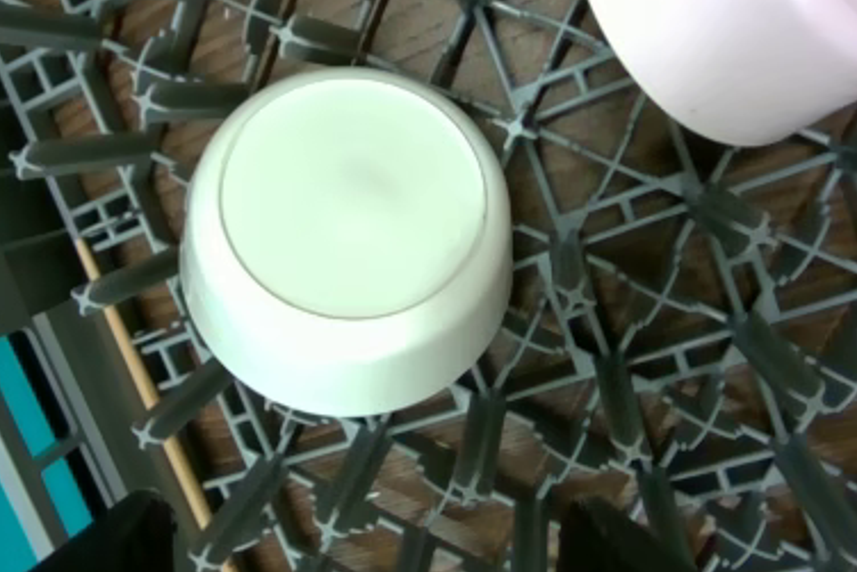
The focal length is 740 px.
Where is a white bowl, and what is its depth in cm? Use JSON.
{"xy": [347, 240], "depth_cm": 21.8}
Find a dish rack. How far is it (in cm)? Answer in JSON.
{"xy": [17, 33], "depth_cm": 27.1}
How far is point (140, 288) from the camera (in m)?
0.28
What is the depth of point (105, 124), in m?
0.33
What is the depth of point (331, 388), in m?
0.23
